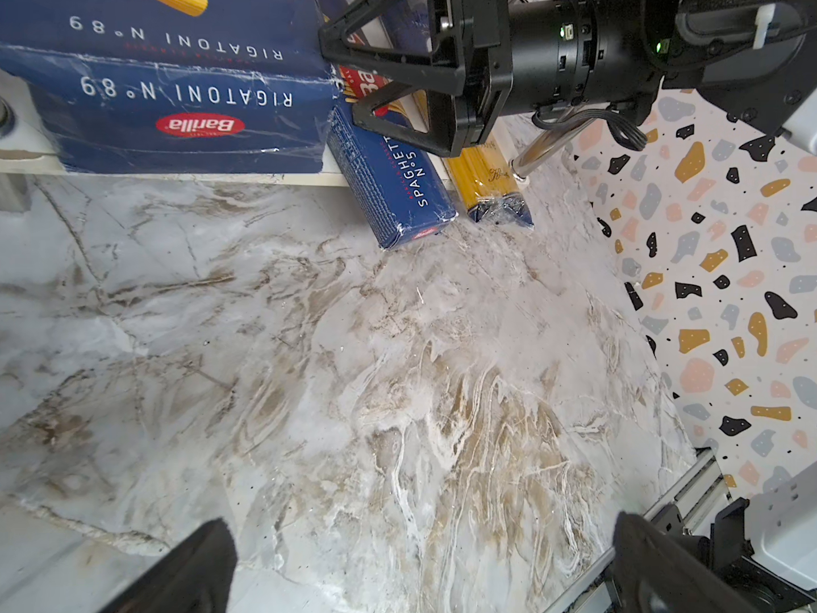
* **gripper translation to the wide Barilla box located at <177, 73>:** 11.0 cm to the left / 10.3 cm up / 13.4 cm forward.
